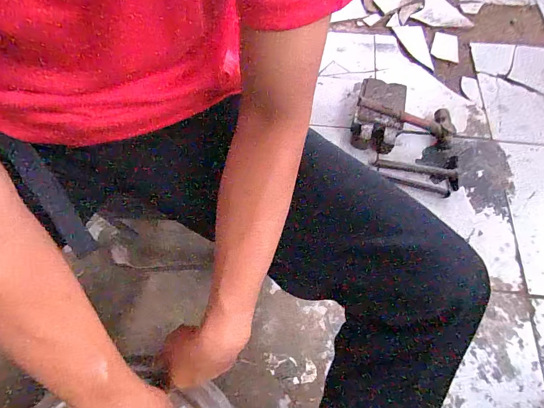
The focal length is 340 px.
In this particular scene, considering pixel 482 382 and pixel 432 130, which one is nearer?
pixel 482 382

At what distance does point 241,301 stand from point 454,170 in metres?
0.710

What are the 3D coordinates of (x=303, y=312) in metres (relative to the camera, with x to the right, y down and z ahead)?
(0.065, 0.221, 0.681)

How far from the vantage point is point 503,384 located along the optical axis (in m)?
0.615

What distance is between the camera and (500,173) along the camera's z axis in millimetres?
817

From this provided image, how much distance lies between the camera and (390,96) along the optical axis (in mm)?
865

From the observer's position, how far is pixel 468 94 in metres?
0.947

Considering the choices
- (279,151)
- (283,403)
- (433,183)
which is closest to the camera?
(279,151)

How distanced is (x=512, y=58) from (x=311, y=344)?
1.022 metres

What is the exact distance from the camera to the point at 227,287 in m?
0.325

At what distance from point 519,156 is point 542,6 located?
65.5cm

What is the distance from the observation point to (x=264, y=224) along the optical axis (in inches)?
12.81

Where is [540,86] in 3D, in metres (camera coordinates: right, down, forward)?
(0.765, -0.333, 0.931)

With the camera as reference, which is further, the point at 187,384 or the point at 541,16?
the point at 541,16

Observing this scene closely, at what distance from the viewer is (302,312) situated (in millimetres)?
682

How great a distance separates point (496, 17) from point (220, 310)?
1.324 m

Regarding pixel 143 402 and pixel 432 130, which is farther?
pixel 432 130

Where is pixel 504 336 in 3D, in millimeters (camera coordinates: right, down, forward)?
(464, 265, 657)

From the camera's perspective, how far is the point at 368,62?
3.323 feet

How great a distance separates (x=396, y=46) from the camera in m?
1.036

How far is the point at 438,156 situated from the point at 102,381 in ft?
2.718

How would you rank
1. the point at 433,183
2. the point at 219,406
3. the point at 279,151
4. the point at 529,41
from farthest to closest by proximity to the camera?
the point at 529,41, the point at 433,183, the point at 219,406, the point at 279,151

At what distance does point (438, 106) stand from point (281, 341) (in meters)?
0.724
